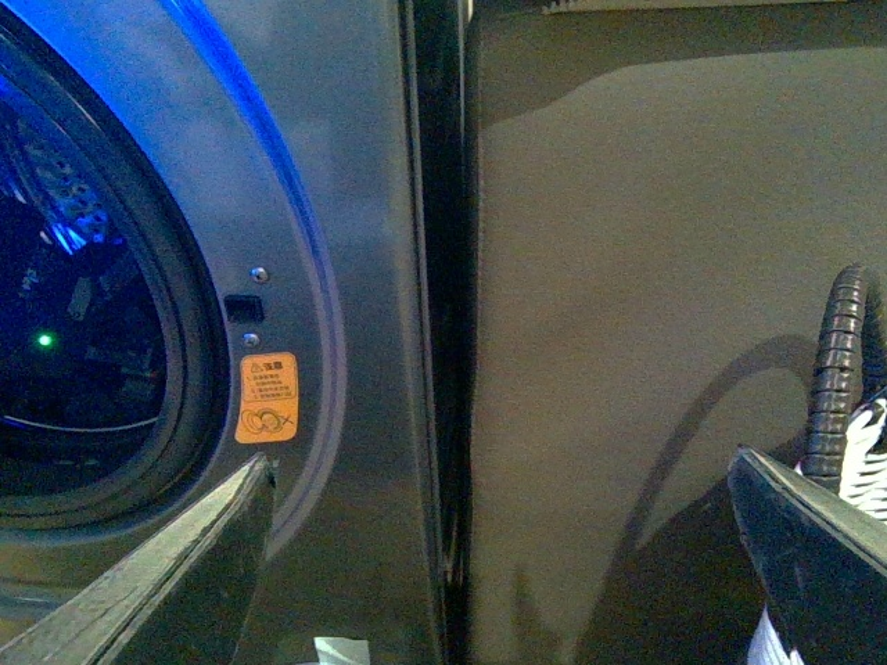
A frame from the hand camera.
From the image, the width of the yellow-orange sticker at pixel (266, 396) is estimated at 1.3 in.
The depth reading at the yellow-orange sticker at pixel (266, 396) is 12.0 in.
